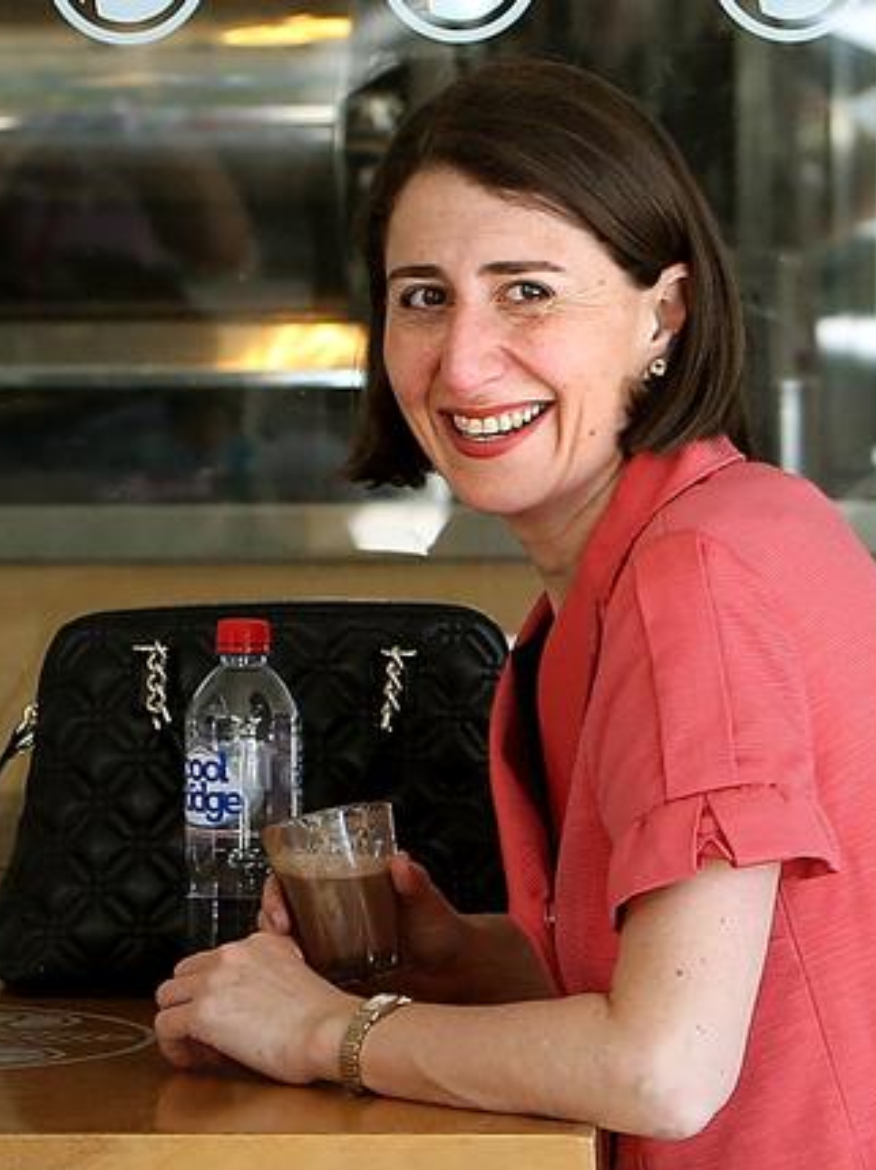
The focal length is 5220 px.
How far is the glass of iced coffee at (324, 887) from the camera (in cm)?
289.6
